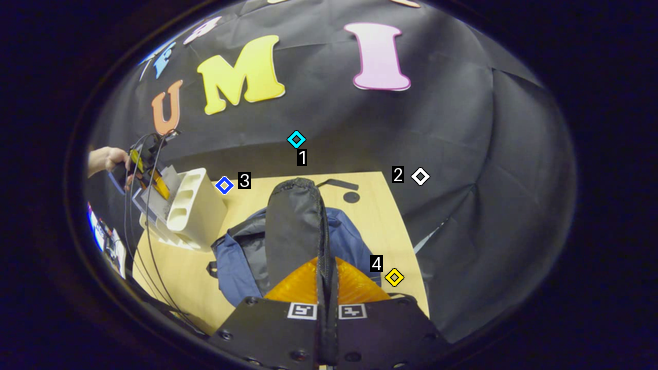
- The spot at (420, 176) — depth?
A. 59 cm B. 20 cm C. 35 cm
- A
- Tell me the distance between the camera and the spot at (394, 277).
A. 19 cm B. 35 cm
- B
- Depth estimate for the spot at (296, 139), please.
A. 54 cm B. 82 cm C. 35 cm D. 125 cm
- A
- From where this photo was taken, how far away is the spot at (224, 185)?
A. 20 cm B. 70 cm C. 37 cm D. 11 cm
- B
